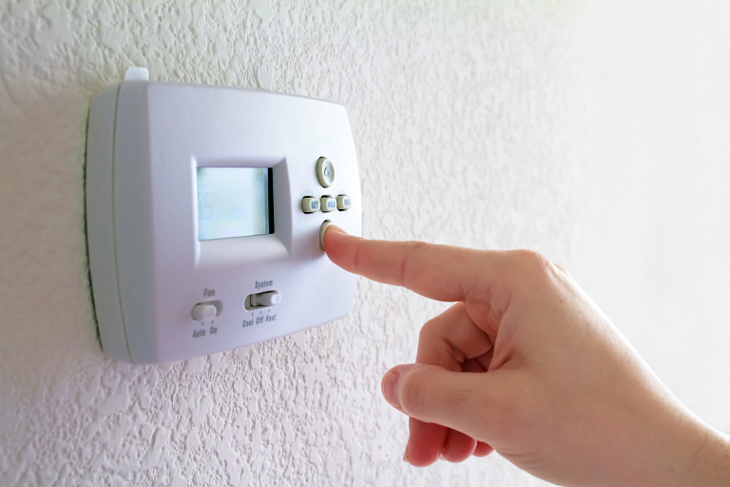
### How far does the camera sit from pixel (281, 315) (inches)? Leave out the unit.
9.9

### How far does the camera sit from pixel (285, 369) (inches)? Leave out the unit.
11.3

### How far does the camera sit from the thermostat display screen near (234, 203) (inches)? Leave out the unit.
9.3

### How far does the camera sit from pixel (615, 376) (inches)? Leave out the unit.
8.6

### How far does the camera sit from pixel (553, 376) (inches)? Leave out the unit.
8.5

